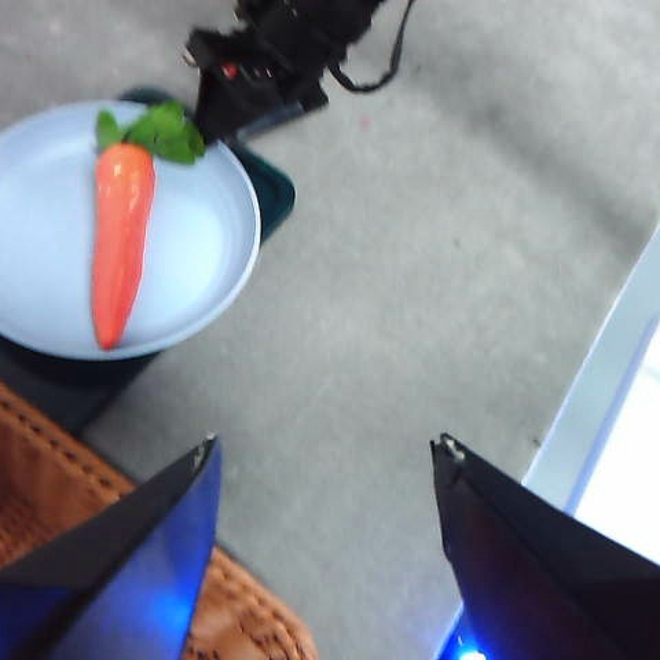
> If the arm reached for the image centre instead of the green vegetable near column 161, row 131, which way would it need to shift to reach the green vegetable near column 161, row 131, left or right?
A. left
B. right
A
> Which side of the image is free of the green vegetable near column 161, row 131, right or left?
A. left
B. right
B
